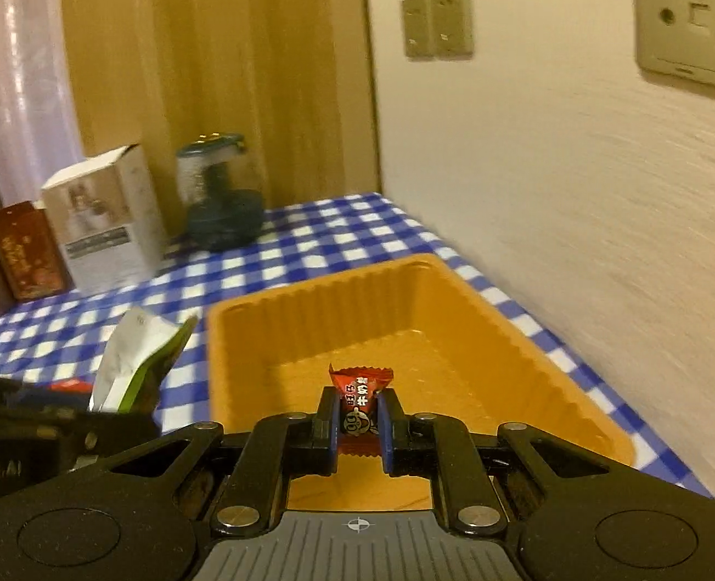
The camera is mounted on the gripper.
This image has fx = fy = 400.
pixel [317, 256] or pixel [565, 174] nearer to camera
Pixel [565, 174]
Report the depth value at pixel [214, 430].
8.4 centimetres
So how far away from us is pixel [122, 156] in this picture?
48.6 centimetres
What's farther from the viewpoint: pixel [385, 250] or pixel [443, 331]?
Pixel [385, 250]
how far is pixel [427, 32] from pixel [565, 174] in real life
27.6 centimetres
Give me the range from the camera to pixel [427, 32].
44.0 centimetres
